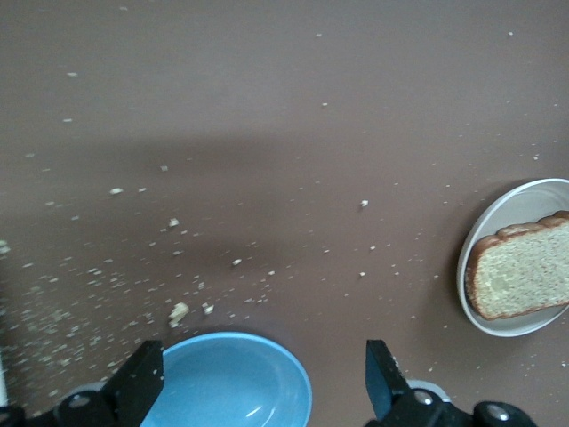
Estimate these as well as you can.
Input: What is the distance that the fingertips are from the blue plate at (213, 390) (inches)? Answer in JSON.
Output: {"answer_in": 9.6}
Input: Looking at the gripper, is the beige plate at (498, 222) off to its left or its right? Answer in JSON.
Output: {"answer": "right"}
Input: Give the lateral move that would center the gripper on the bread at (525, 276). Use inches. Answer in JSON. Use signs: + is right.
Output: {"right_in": 11.3}
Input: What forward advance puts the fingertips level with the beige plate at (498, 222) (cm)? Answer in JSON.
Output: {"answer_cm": 23.1}
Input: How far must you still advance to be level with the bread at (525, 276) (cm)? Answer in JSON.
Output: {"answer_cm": 23.2}
